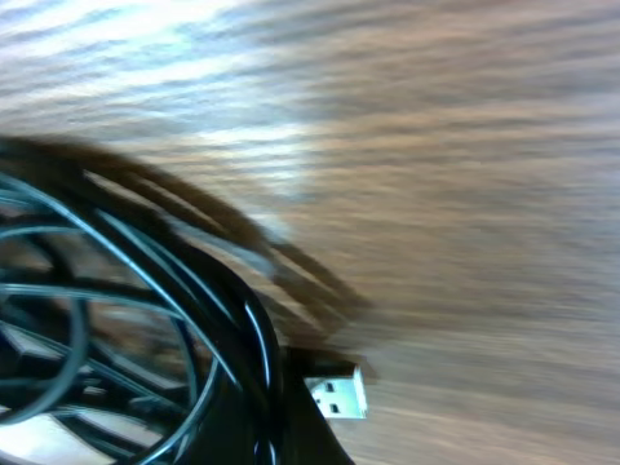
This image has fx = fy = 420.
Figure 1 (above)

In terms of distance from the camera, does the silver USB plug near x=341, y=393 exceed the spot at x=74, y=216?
Yes
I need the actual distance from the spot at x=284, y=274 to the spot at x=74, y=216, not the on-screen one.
1.6 inches
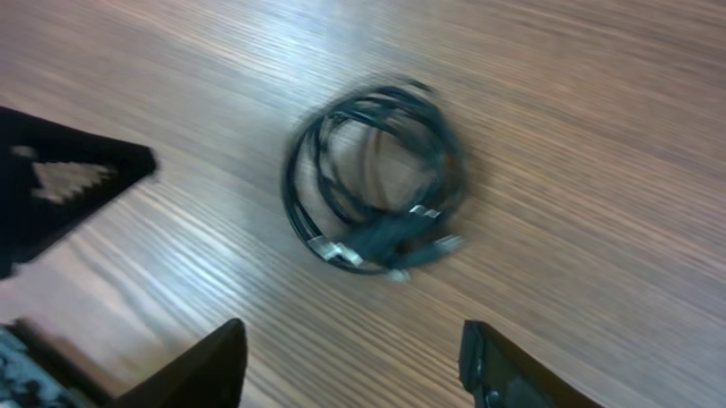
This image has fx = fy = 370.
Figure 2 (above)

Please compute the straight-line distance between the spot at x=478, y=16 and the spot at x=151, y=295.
14.4 inches
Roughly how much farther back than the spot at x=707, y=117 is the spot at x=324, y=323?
3.2 inches
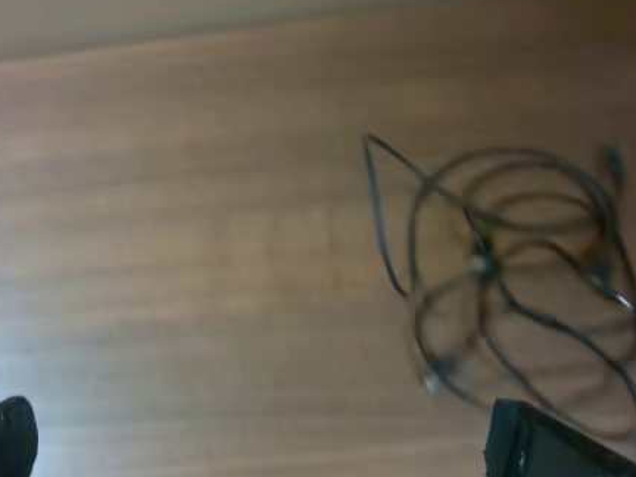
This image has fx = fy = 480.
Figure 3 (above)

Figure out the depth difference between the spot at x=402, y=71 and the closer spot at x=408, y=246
5.0 inches
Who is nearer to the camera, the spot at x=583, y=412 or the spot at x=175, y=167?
The spot at x=583, y=412
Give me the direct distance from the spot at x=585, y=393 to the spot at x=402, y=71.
14.9 inches
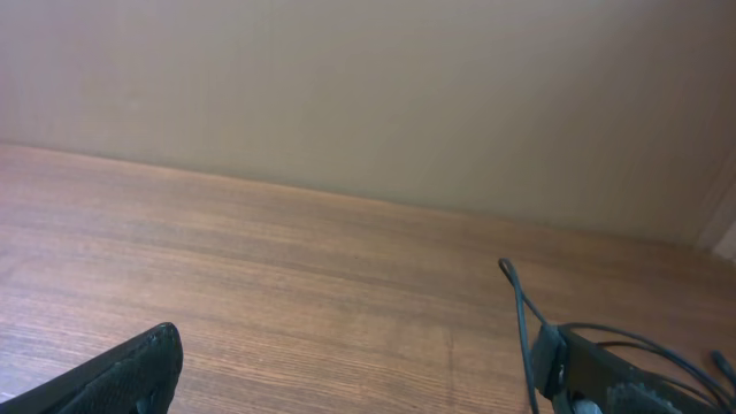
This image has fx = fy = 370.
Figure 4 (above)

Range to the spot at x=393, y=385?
12.0 inches
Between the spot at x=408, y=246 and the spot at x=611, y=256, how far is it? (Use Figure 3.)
6.8 inches
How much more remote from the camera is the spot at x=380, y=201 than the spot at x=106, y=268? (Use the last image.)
9.6 inches
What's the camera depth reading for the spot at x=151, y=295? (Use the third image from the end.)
13.8 inches
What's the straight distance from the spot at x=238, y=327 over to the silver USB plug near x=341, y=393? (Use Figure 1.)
1.3 inches
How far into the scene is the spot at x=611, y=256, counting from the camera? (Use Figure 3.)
17.2 inches
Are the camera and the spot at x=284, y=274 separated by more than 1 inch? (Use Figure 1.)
Yes
